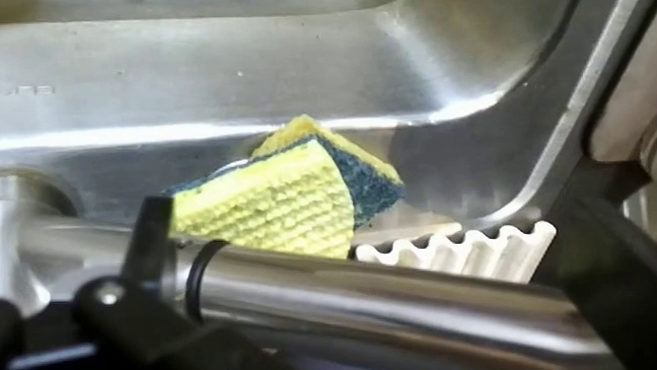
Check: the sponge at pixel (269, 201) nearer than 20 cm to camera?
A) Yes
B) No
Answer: B
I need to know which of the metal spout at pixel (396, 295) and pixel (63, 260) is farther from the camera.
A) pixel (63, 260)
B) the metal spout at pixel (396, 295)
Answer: A
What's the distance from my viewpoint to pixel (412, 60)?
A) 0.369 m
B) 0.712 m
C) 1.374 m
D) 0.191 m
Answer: A
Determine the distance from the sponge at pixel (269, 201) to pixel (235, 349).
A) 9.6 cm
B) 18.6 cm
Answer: B
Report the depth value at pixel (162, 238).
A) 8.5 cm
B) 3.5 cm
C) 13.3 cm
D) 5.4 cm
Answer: C
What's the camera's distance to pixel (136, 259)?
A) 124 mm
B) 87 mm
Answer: A
